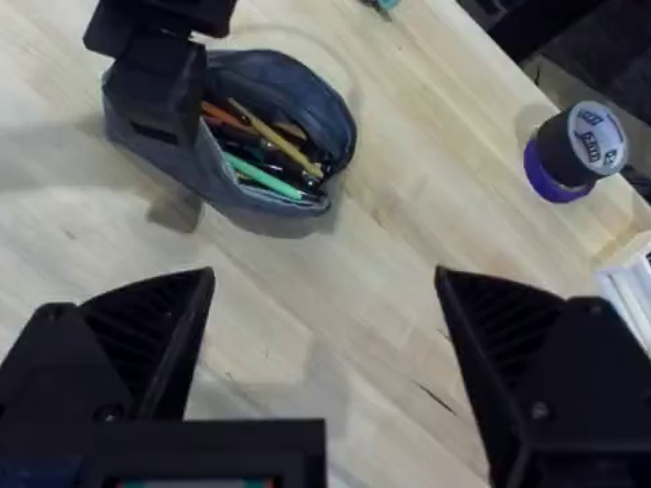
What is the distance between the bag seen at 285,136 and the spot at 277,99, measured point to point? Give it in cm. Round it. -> 4
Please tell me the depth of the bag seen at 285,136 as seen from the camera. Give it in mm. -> 483
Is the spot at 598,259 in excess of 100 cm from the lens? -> No
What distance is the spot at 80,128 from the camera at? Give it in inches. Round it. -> 17
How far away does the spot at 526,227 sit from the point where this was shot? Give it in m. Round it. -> 0.61
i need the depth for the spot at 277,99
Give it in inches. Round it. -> 18
